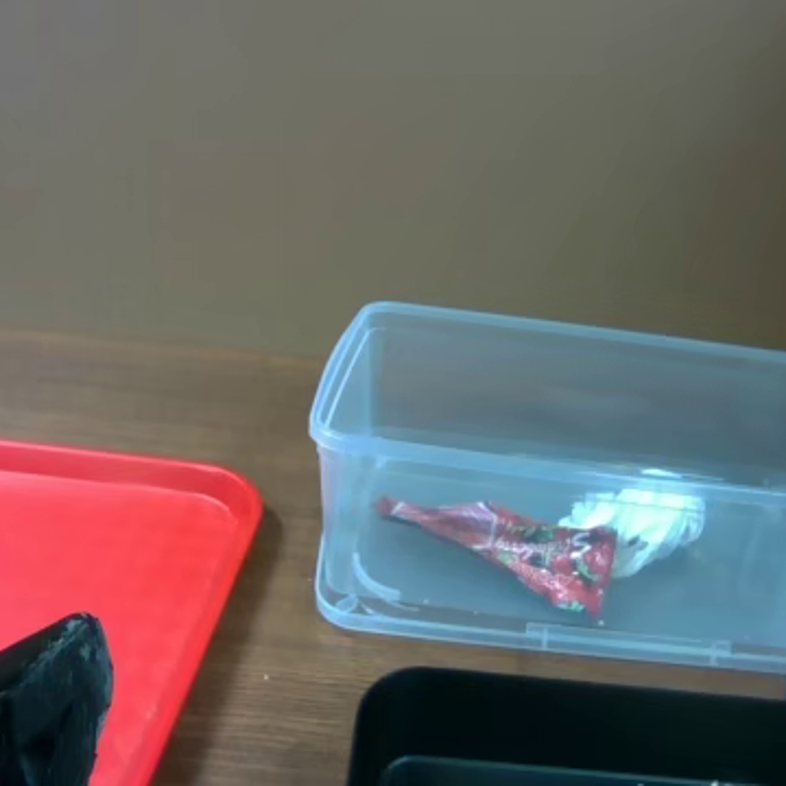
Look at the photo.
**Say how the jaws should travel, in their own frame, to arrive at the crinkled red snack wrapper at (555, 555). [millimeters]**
51 mm to the right, 146 mm down, 210 mm forward

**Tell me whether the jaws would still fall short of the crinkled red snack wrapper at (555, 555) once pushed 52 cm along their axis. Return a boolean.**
false

